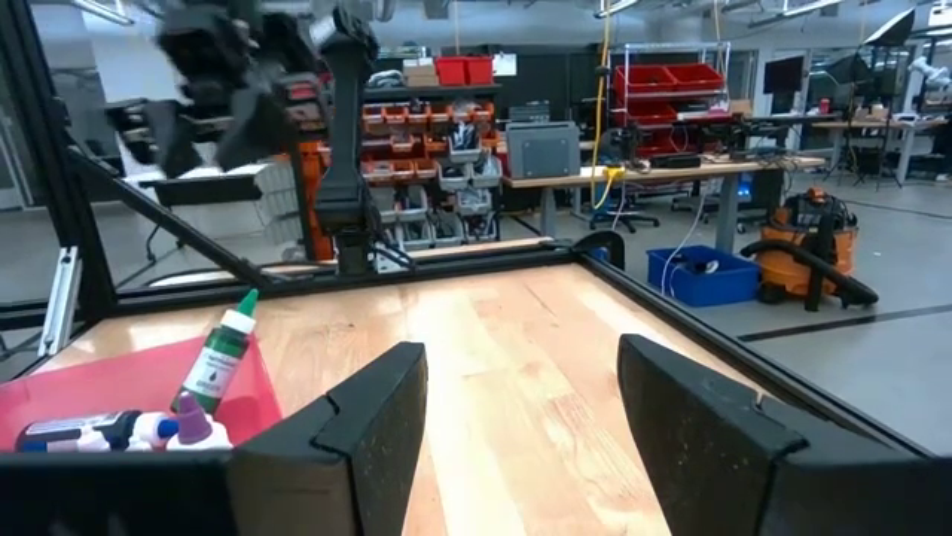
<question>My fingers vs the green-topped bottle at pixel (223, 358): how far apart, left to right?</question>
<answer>23.1 cm to the left</answer>
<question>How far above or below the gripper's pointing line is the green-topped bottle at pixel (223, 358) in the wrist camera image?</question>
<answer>16.2 cm down</answer>
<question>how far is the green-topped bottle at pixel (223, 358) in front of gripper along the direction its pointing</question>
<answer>around 26.7 cm</answer>
